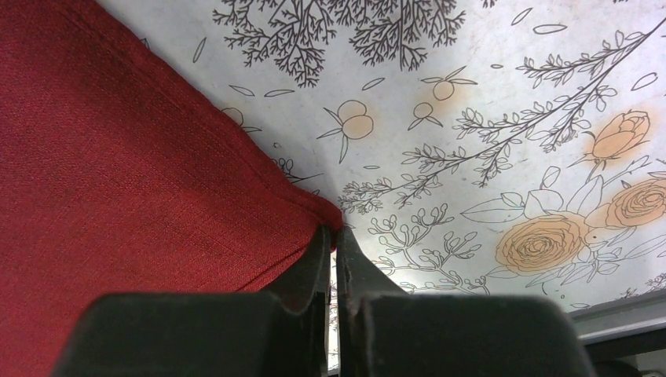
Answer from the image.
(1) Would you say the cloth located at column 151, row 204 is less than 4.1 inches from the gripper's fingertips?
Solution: Yep
